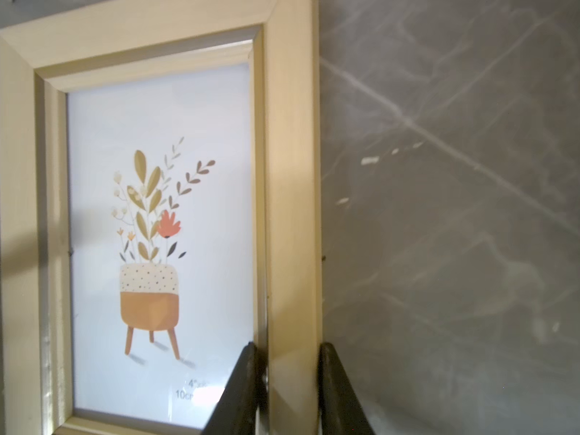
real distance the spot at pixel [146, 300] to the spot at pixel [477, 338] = 13.3 centimetres
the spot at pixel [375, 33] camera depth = 9.5 centimetres
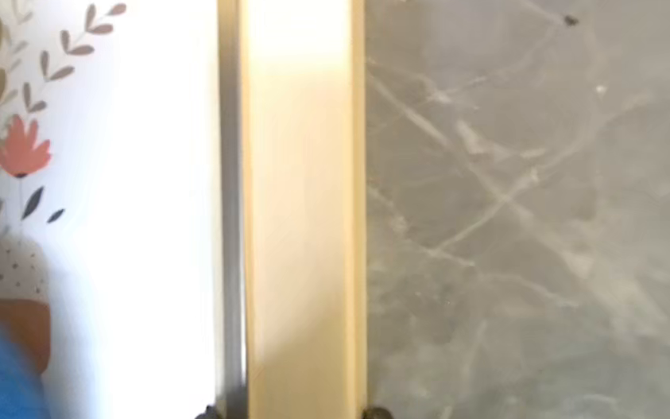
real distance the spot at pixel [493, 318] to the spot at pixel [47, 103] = 8.6 centimetres
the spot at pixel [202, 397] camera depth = 9.9 centimetres
